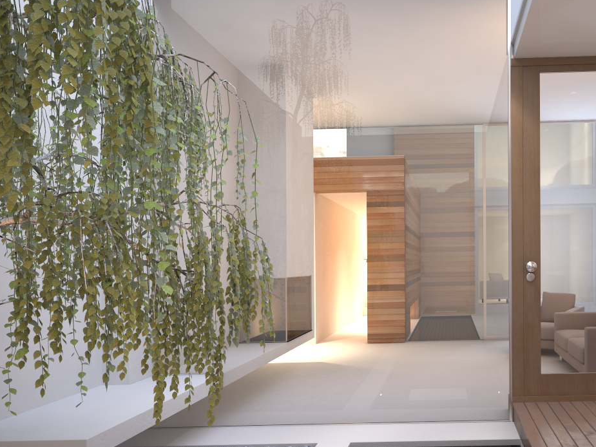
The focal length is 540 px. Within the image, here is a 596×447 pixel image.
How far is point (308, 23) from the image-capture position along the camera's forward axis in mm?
4145

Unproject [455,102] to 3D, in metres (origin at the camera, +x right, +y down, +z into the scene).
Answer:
(1.08, -0.87, 3.81)

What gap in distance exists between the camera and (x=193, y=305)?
2.05 metres

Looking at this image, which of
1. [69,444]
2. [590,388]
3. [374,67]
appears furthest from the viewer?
[374,67]

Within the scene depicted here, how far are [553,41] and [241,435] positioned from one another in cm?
336

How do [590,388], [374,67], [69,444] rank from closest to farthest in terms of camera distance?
[69,444] < [590,388] < [374,67]

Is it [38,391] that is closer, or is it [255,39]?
[38,391]

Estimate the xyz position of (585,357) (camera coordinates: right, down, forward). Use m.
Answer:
(2.00, 0.94, 3.42)

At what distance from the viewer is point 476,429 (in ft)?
11.2

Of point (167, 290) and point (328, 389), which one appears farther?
point (328, 389)

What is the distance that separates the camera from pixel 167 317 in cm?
198

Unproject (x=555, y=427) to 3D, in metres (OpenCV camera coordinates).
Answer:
(1.52, 1.22, 2.90)

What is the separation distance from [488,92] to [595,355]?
6.72ft

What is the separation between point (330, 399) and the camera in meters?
3.90

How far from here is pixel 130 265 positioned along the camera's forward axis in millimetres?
1707

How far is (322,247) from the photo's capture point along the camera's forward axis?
3996mm

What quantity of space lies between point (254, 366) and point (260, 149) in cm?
157

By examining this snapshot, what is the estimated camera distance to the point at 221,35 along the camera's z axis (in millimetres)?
4310

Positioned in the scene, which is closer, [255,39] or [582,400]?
[582,400]

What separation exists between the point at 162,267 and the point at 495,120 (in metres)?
2.92

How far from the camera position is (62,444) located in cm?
276

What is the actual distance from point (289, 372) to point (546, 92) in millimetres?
2707

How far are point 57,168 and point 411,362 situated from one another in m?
2.64
